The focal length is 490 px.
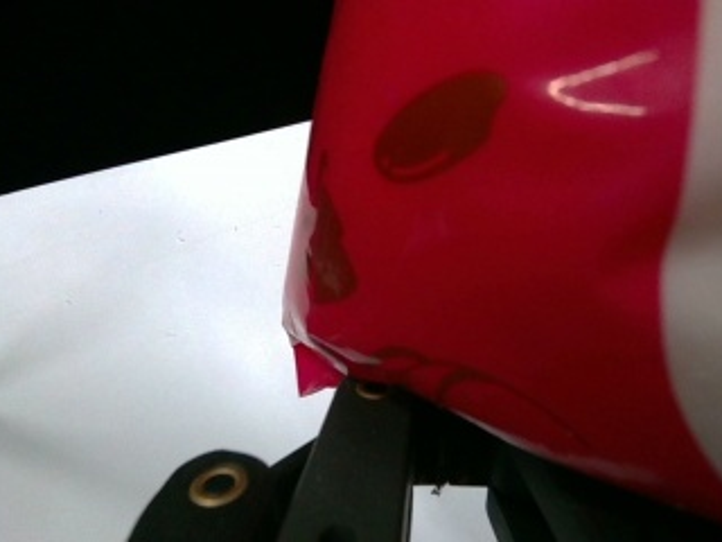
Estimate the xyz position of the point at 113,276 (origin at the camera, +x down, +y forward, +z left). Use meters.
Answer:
(0.003, 0.271, 0.134)

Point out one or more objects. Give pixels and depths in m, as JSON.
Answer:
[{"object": "white sheet", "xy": [127, 315], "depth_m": 0.246}]

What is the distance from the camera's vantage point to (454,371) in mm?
62

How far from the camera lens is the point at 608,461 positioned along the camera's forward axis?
0.176ft

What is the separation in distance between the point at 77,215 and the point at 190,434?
0.204 m

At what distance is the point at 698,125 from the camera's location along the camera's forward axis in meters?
0.042

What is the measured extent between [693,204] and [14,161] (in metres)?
0.859

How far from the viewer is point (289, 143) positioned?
39.8 centimetres

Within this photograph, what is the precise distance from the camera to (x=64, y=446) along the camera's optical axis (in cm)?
19.0

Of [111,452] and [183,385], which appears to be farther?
[183,385]

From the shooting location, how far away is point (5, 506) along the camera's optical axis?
17.2 centimetres

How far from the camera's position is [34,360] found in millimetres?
225

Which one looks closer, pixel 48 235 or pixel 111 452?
pixel 111 452

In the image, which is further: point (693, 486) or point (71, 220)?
point (71, 220)

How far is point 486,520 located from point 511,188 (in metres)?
0.141

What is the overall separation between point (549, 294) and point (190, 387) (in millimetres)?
188

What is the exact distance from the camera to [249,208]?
1.049ft

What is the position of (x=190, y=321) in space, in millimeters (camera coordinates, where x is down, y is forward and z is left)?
(25, 240, 82)
